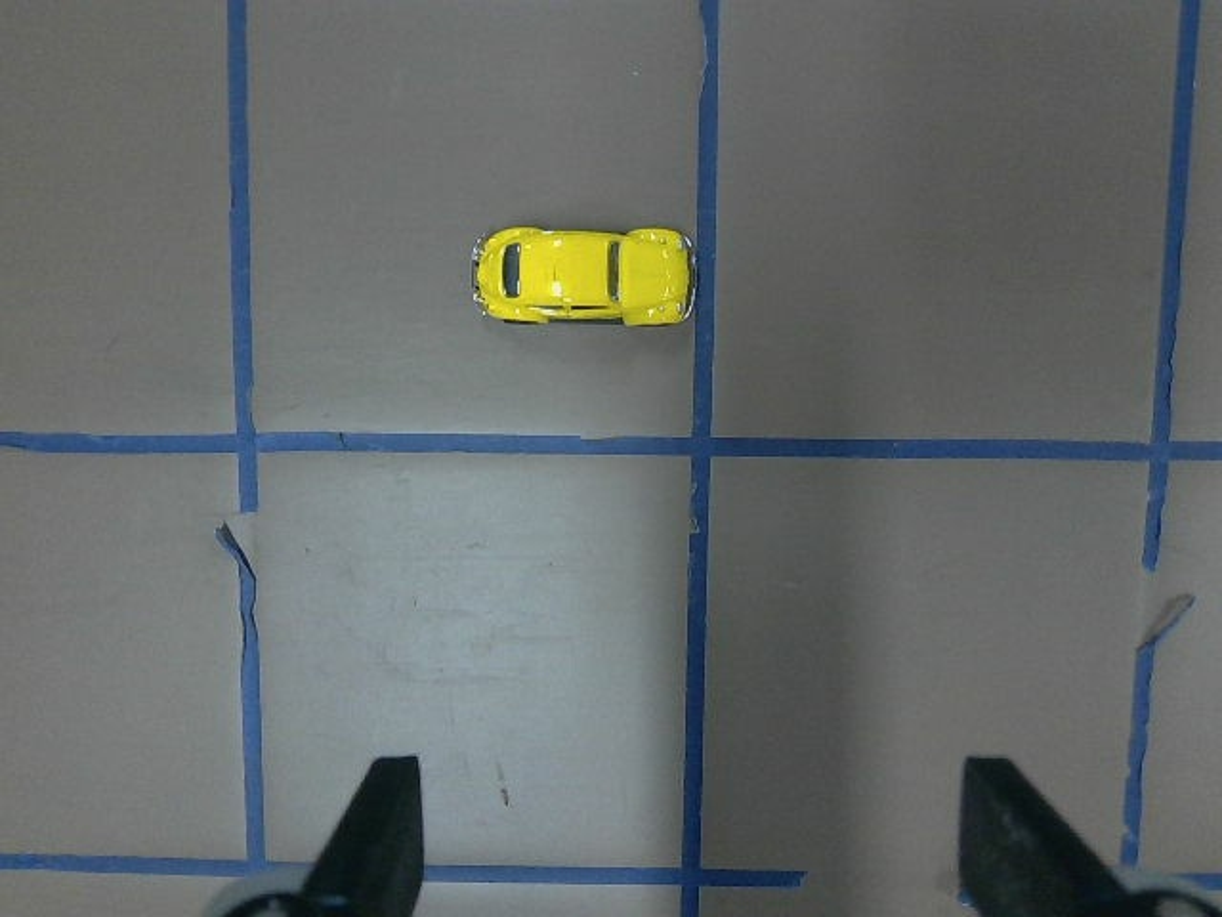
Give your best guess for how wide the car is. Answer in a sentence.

Edge to edge, the car spans 4.2cm.

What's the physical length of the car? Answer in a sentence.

Measured end to end, the car is approximately 11.1cm.

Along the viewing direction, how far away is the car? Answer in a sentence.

From the look of it, the car is 43.0cm from the camera.

